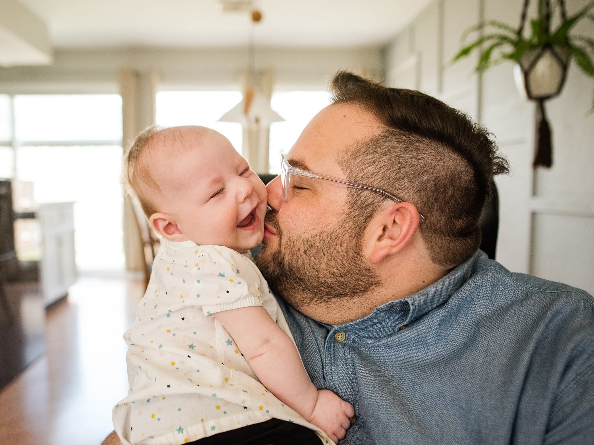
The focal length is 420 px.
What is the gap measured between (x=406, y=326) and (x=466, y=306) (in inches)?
5.7

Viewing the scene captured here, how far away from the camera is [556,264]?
9.61ft

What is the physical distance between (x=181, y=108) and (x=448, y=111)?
611 centimetres

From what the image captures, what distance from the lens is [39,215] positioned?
4.39 m

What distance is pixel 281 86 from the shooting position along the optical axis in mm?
6552

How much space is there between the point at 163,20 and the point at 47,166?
316 cm

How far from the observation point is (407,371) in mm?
938

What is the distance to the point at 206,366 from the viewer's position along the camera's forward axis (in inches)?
34.0

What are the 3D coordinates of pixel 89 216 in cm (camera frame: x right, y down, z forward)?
(-339, -10, 691)

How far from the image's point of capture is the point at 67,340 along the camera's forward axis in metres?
3.67

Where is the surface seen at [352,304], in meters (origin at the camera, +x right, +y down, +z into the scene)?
(0.14, 0.21, 1.09)

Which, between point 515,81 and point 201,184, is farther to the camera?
point 515,81

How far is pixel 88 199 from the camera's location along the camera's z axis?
687 cm

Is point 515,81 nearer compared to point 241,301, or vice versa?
point 241,301

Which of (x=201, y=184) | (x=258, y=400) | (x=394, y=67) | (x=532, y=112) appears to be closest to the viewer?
(x=258, y=400)

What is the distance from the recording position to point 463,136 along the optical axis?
3.59 ft

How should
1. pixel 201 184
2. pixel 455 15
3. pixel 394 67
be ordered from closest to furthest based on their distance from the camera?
pixel 201 184 < pixel 455 15 < pixel 394 67

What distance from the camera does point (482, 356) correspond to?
88 centimetres

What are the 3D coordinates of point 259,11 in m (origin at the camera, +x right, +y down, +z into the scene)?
(-0.40, -2.23, 4.45)

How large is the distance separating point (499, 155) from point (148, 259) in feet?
12.5

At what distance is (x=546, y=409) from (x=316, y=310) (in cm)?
54

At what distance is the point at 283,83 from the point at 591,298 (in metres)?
6.11
